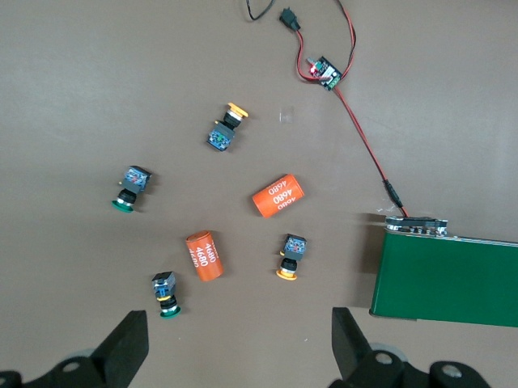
required jaw opening for the orange cylinder at (285, 191) = 0.04 metres
range to the orange cylinder at (285, 191) = 0.53 metres
line length the orange cylinder at (285, 191) to the small circuit board at (322, 69) = 0.22 metres
the orange cylinder at (285, 191) length = 0.08 metres
